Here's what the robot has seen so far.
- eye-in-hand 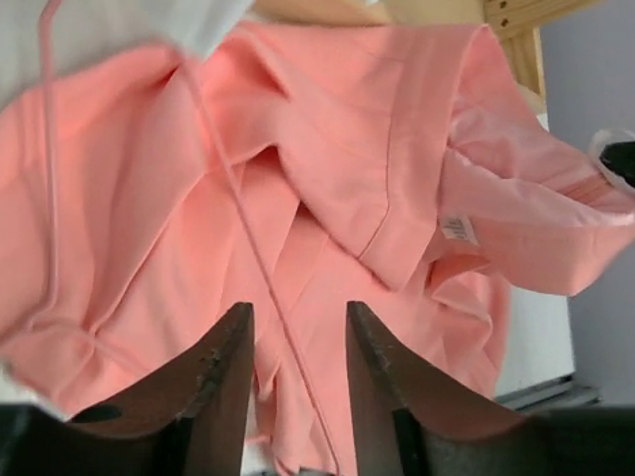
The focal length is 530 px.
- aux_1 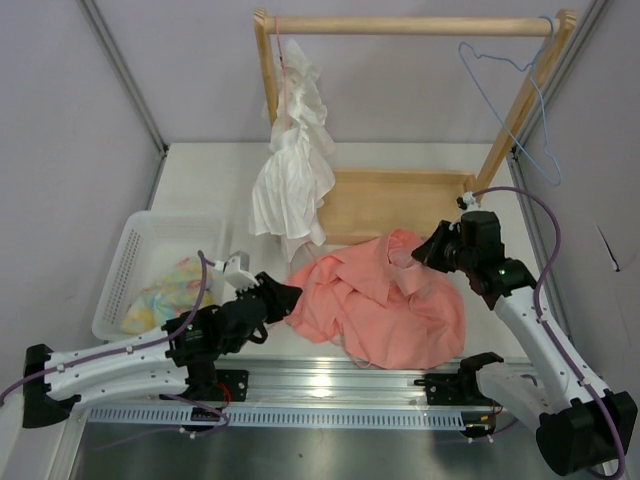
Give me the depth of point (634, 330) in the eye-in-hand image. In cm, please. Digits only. 70.7
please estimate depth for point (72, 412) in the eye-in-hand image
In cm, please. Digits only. 23.4
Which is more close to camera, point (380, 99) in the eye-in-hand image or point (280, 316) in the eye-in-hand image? point (280, 316) in the eye-in-hand image
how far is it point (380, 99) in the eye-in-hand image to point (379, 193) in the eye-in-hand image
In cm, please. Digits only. 7.1
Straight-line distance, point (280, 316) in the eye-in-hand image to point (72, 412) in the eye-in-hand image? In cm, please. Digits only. 12.4
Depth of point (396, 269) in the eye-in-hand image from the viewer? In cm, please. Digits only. 36.9
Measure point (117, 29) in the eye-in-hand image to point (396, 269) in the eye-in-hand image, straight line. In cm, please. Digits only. 22.9
